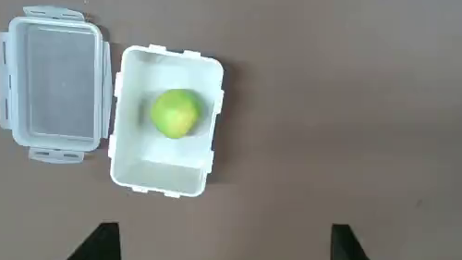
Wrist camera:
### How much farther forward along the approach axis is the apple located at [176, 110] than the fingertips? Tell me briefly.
Roughly 422 mm.

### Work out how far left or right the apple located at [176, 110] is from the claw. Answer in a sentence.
That's 112 mm to the left.

